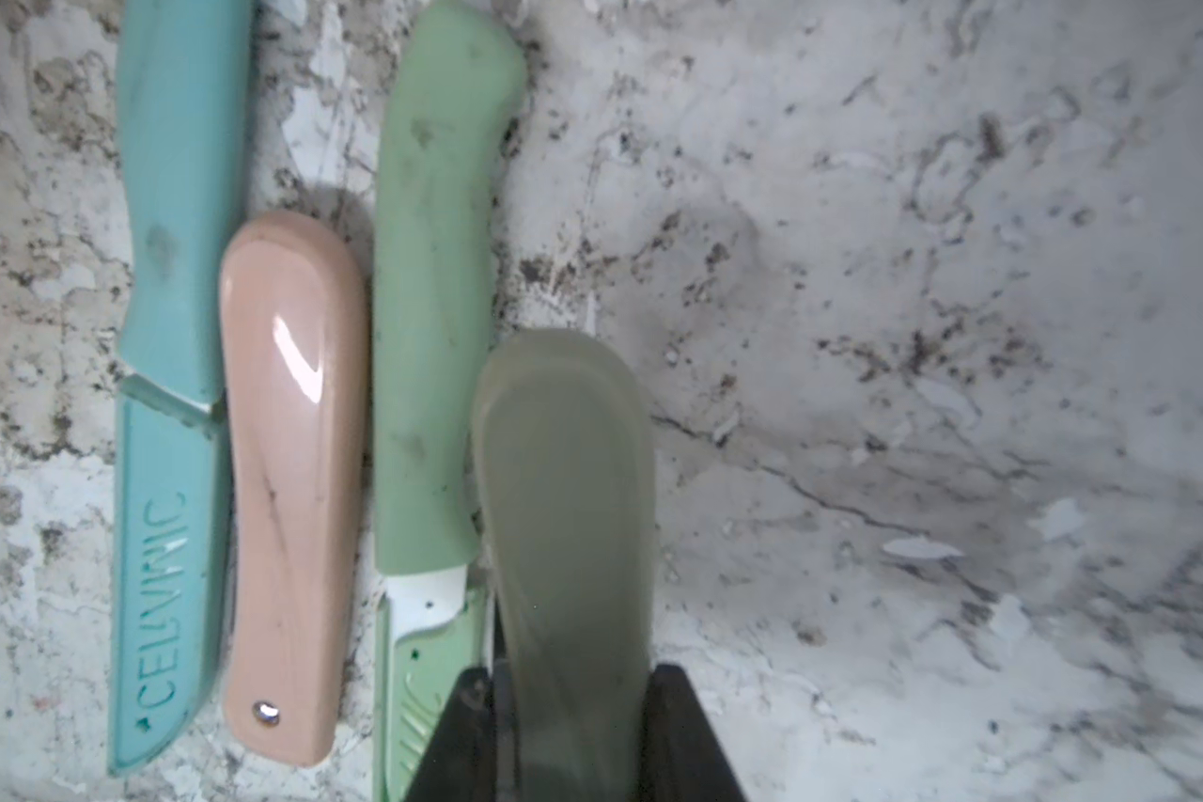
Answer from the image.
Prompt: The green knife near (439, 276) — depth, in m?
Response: About 0.096 meters from the camera.

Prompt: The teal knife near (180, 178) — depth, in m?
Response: About 0.097 meters from the camera.

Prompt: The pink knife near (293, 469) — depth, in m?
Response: About 0.106 meters from the camera.

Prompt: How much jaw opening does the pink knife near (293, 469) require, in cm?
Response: About 2.1 centimeters.

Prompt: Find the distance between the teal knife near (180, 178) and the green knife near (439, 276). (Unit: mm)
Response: Approximately 42 millimeters.

